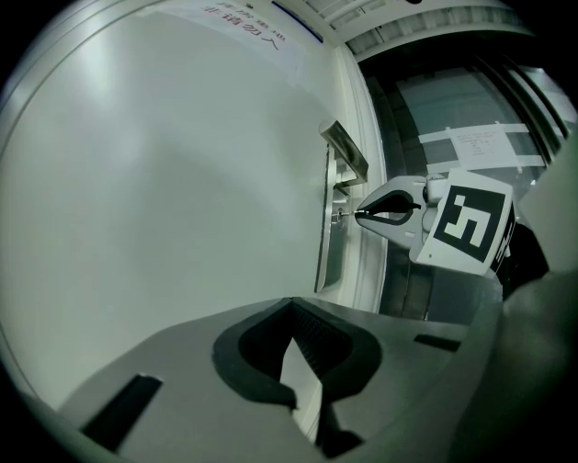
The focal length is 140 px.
Quick one: depth of the surface at (257, 267) (cm)? Format: JSON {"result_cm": 14.8}
Quick one: depth of the surface at (320, 104) (cm)? Format: JSON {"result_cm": 22.7}
Quick one: depth of the surface at (322, 209) (cm)? Format: JSON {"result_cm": 22.3}
Quick one: depth of the surface at (330, 191) (cm)? Format: JSON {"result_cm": 22.5}
Quick one: depth of the surface at (277, 125) (cm)? Format: JSON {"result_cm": 16.1}
Quick one: depth of the surface at (207, 147) (cm)? Format: JSON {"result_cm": 11.0}
From the surface at (320, 104), how far is the surface at (207, 147) (cm)? Format: JSON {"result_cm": 26.3}
